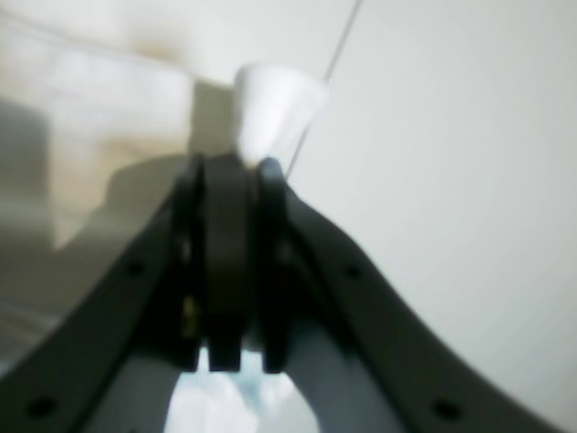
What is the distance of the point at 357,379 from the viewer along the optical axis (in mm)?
68

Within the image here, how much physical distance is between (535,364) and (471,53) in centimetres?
18.3

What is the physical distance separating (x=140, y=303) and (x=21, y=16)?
0.113 meters

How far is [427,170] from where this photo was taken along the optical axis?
21.9 cm

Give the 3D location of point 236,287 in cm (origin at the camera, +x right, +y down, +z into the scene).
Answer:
(-1.0, 1.3, 9.1)

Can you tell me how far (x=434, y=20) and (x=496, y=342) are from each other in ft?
0.553

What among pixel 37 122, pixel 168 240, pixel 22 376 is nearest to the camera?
pixel 22 376

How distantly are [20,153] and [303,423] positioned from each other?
0.555 feet

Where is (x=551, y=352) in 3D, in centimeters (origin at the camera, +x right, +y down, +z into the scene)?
(14.9, 7.8, 29.7)

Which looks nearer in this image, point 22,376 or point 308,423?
point 22,376

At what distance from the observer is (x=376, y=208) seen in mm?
214

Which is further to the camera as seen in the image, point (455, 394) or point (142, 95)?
point (142, 95)

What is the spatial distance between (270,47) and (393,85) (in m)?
0.054

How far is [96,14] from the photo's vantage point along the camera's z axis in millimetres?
148

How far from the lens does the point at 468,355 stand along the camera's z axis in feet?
0.876

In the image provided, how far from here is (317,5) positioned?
17.7 cm

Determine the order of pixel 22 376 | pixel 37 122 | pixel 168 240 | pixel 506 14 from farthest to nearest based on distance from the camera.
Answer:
1. pixel 506 14
2. pixel 37 122
3. pixel 168 240
4. pixel 22 376

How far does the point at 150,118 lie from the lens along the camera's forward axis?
164 mm

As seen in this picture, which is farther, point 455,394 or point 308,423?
point 308,423

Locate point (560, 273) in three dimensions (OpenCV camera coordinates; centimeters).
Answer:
(14.3, 3.1, 27.8)

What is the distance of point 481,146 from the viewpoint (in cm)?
22.8

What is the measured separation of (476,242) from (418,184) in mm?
49

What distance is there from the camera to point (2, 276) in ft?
0.525
